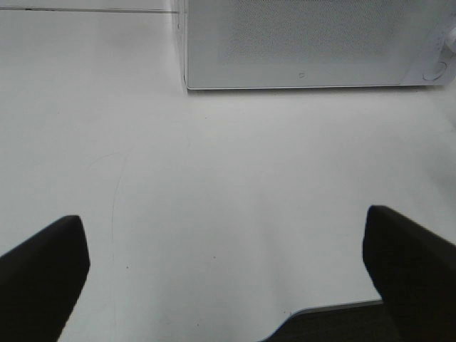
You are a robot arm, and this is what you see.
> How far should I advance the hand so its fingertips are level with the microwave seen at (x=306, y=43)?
41.3 cm
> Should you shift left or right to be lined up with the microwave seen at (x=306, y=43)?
right
